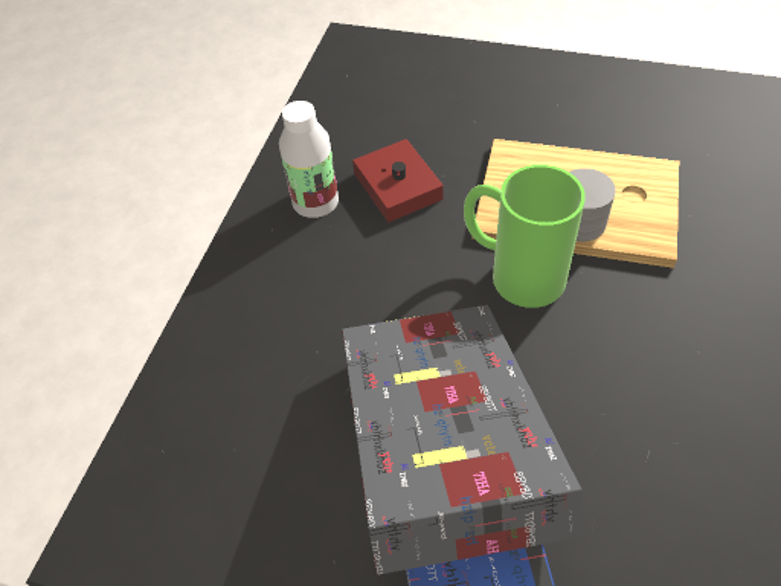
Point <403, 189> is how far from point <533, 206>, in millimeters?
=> 143 mm.
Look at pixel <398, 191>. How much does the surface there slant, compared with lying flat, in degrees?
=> 0°.
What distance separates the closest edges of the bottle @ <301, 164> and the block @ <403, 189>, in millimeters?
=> 27 mm.
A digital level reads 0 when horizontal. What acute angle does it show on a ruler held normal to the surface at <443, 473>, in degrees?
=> 64°.
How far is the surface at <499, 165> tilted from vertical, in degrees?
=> 90°.
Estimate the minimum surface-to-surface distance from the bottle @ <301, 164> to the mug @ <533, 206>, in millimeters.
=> 141 mm.
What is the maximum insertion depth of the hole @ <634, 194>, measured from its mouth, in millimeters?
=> 5 mm.
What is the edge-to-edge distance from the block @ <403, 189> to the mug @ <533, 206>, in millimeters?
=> 73 mm.
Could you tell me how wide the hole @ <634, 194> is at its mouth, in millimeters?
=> 24 mm.
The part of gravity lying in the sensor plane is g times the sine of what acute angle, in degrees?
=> 37°.
